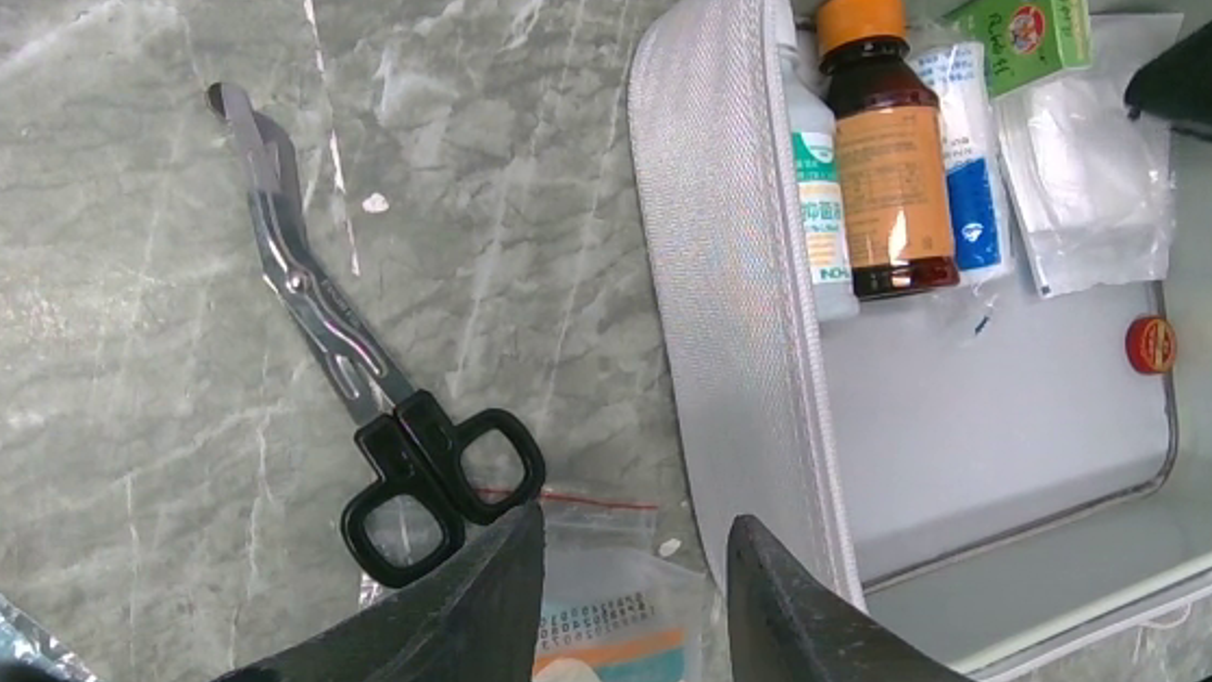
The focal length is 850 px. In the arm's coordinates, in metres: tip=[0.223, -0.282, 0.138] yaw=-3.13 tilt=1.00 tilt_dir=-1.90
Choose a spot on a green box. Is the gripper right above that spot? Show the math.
Green box: pixel (1030, 22)
Where the gripper would land: (464, 497)
Error right in the picture ~ 0.172 m
Error up in the picture ~ 0.162 m
Picture right, in the arm's axes = (cos(yaw), sin(yaw)) = (cos(-3.13), sin(-3.13)) = (-1.000, -0.012)
Picture up, in the arm's axes = (-sin(yaw), cos(yaw)) = (0.012, -1.000)
Move = error right * picture right + error up * picture up = 0.172 * (-1.000, -0.012) + 0.162 * (0.012, -1.000) = (-0.170, -0.164) m
New position = tip + move = (0.223, -0.282) + (-0.170, -0.164) = (0.053, -0.446) m
Distance to move = sqrt((-0.170)**2 + (-0.164)**2) = 0.236 m
Lined up (within 0.02 m)? 0.236 >= 0.02, so no
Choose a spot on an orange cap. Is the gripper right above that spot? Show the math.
Orange cap: pixel (867, 11)
Where the gripper would land: (464, 497)
Error right in the picture ~ 0.114 m
Error up in the picture ~ 0.157 m
Picture right, in the arm's axes = (cos(yaw), sin(yaw)) = (cos(-3.13), sin(-3.13)) = (-1.000, -0.012)
Picture up, in the arm's axes = (-sin(yaw), cos(yaw)) = (0.012, -1.000)
Move = error right * picture right + error up * picture up = 0.114 * (-1.000, -0.012) + 0.157 * (0.012, -1.000) = (-0.112, -0.158) m
New position = tip + move = (0.223, -0.282) + (-0.112, -0.158) = (0.111, -0.440) m
Distance to move = sqrt((-0.112)**2 + (-0.158)**2) = 0.194 m
Lined up (within 0.02 m)? 0.194 >= 0.02, so no
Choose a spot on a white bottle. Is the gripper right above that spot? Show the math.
White bottle: pixel (813, 120)
Where the gripper would land: (464, 497)
Error right in the picture ~ 0.082 m
Error up in the picture ~ 0.110 m
Picture right, in the arm's axes = (cos(yaw), sin(yaw)) = (cos(-3.13), sin(-3.13)) = (-1.000, -0.012)
Picture up, in the arm's axes = (-sin(yaw), cos(yaw)) = (0.012, -1.000)
Move = error right * picture right + error up * picture up = 0.082 * (-1.000, -0.012) + 0.110 * (0.012, -1.000) = (-0.081, -0.111) m
New position = tip + move = (0.223, -0.282) + (-0.081, -0.111) = (0.142, -0.393) m
Distance to move = sqrt((-0.081)**2 + (-0.111)**2) = 0.137 m
Lined up (within 0.02 m)? 0.137 >= 0.02, so no
